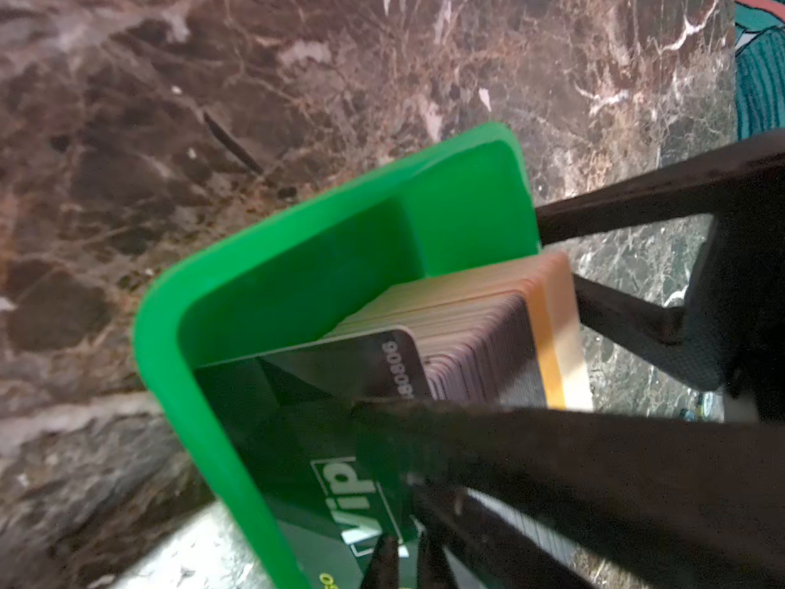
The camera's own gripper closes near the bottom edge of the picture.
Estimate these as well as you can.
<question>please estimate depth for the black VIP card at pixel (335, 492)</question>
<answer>9.9 centimeters</answer>
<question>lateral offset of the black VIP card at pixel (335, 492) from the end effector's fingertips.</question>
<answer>1.5 centimeters to the left</answer>
